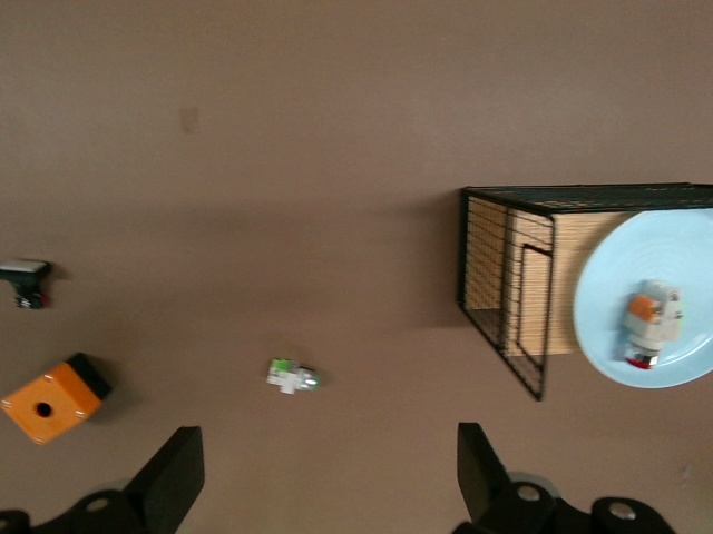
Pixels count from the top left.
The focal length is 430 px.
I'd like to know the width of the white green-capped switch.
A. 0.044 m
B. 0.444 m
C. 0.206 m
D. 0.096 m
Answer: A.
How distant is the black white-faced button at pixel (25, 279) from the plate at pixel (624, 261)?
A. 1.422 m
B. 0.658 m
C. 3.074 m
D. 6.643 m
Answer: B.
Longest side of the white green-capped switch — how long?
A. 0.014 m
B. 0.024 m
C. 0.040 m
D. 0.068 m
Answer: D.
Which lies at the greater depth: the plate or the black white-faced button at pixel (25, 279)?
A. the plate
B. the black white-faced button
Answer: B.
